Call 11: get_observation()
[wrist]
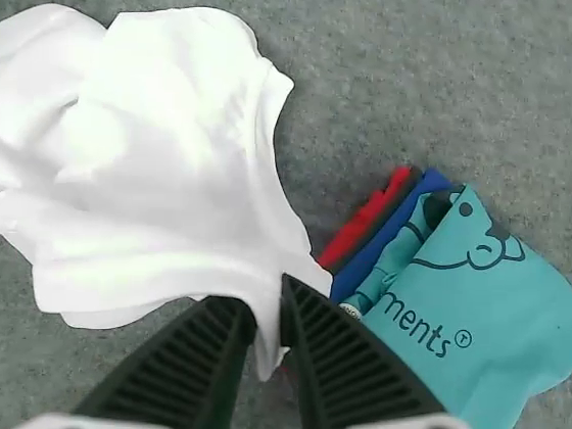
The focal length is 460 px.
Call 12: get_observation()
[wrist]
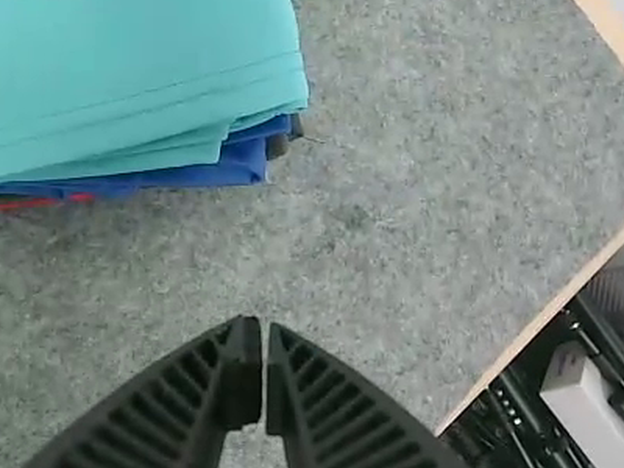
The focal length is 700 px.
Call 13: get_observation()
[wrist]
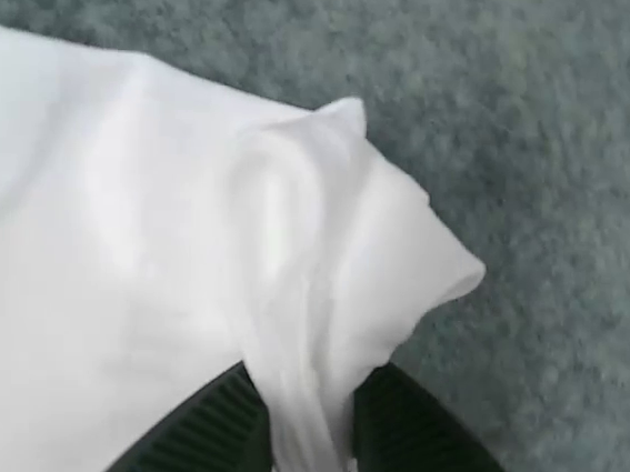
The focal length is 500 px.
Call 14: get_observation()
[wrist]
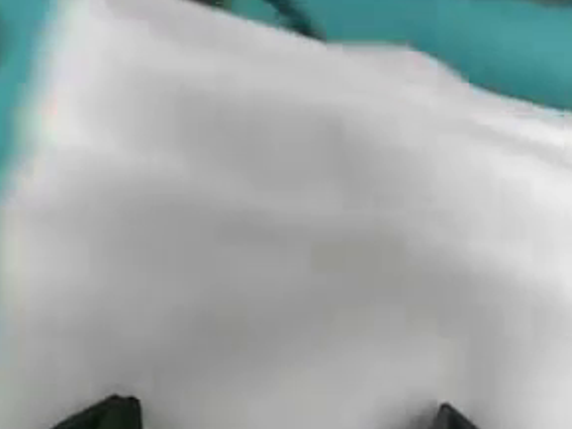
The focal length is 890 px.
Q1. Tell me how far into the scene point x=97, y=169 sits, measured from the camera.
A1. approx. 128 mm

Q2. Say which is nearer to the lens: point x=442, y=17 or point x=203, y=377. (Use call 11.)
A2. point x=203, y=377

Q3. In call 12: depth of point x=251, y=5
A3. approx. 250 mm

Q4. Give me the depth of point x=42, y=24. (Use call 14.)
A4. approx. 132 mm

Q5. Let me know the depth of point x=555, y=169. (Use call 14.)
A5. approx. 139 mm

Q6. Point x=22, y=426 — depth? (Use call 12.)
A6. approx. 277 mm

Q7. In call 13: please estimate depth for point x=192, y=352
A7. approx. 131 mm

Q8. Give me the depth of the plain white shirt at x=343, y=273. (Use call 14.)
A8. approx. 136 mm

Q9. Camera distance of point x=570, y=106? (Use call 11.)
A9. approx. 440 mm

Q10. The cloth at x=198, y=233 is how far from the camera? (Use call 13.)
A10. approx. 128 mm

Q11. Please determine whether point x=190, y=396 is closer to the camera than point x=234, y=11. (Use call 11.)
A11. yes

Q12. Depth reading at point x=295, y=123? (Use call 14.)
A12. approx. 135 mm

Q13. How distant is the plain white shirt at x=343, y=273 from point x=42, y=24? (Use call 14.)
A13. approx. 58 mm

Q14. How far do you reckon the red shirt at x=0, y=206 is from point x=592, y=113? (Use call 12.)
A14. approx. 316 mm

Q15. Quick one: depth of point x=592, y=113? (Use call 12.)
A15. approx. 404 mm

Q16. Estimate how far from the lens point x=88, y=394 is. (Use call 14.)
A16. approx. 126 mm

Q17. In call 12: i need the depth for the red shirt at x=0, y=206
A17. approx. 280 mm

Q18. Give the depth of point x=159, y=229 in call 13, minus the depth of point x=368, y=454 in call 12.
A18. 30 mm

